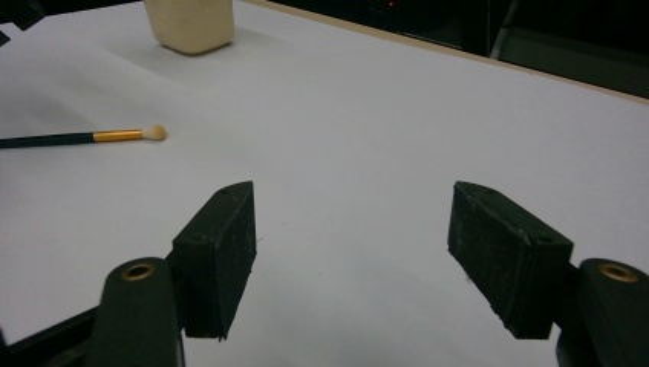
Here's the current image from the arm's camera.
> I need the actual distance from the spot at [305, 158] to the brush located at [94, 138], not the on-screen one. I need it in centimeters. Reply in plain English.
Approximately 16.5 cm.
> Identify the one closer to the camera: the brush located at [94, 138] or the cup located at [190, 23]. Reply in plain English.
The brush is closest.
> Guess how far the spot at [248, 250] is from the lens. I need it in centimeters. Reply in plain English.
9.2 cm or so.
